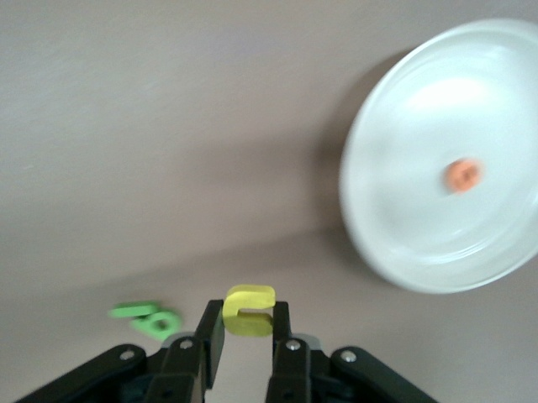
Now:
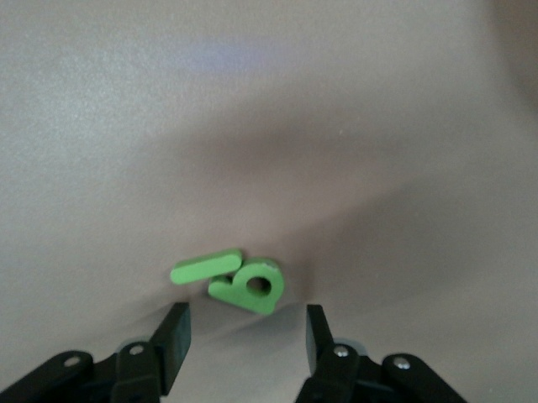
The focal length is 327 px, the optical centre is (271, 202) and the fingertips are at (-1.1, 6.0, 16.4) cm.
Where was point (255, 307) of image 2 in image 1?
[157, 337]
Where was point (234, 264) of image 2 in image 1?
[150, 311]
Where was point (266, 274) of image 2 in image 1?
[168, 319]
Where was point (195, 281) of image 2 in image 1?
[124, 317]
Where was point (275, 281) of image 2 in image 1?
[173, 323]
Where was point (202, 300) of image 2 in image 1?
[124, 328]
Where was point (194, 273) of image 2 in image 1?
[125, 312]
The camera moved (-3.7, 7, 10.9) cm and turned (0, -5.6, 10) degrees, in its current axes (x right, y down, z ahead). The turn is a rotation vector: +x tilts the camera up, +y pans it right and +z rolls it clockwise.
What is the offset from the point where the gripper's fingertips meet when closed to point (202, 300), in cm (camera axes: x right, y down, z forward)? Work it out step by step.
Same point in image 1: (124, 328)
Lens distortion: too large to triangulate
Depth by eye ≈ 15.7 cm
Right of the camera = (x - centre x) · depth / focal length = (202 - 271) · 15.7 / 327 = -3.3 cm
Down from the camera = (y - centre y) · depth / focal length = (300 - 202) · 15.7 / 327 = 4.7 cm
From the fingertips = (right, down, depth) - fingertips = (-3.3, 4.7, 15.7) - (-1.1, 6.0, 16.4) = (-2.2, -1.3, -0.7) cm
If I closed now, would that point be between the fingertips? maybe
